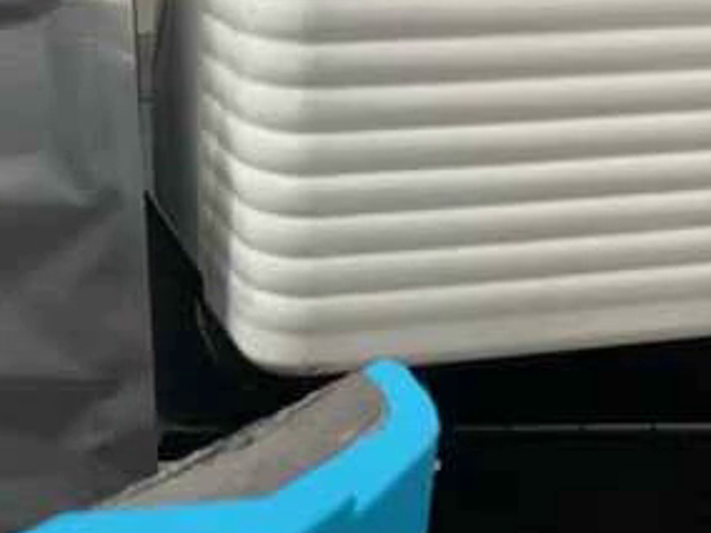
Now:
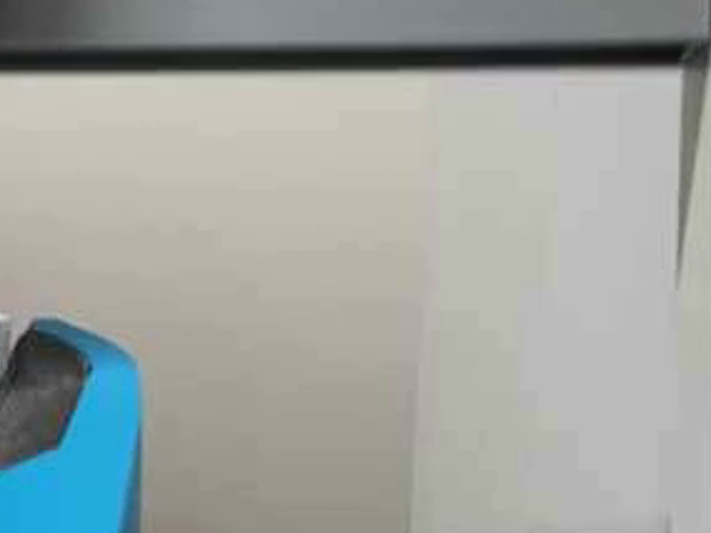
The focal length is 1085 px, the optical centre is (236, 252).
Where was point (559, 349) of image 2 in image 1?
out of view
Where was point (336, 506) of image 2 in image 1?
hidden
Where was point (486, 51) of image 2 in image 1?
out of view
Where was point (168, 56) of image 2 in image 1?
out of view
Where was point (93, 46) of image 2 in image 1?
out of view
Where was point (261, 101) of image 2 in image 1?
out of view
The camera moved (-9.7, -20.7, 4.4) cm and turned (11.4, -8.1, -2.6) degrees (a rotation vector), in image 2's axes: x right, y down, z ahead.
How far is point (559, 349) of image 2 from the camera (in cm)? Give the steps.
Same point in image 1: out of view, so can't triangulate
Depth by eye ≈ 33.0 cm
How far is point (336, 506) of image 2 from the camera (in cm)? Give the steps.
Same point in image 1: hidden, so can't triangulate
Depth by eye ≈ 85.4 cm
